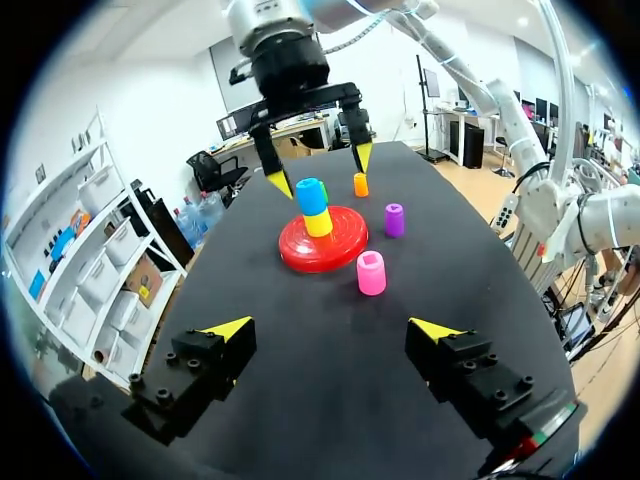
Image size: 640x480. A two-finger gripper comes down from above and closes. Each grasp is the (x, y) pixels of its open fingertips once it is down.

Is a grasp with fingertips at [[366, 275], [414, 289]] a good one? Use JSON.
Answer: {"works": false, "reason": "finger_hits_object"}

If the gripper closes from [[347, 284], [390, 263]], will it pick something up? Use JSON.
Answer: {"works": true}

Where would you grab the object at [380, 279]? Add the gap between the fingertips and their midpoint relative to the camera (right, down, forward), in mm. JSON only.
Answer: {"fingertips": [[351, 278], [392, 274]], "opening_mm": 58, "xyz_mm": [59, 45, 290]}

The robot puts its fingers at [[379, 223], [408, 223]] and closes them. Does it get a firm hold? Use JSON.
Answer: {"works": true}

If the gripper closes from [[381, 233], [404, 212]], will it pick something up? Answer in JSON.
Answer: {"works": true}

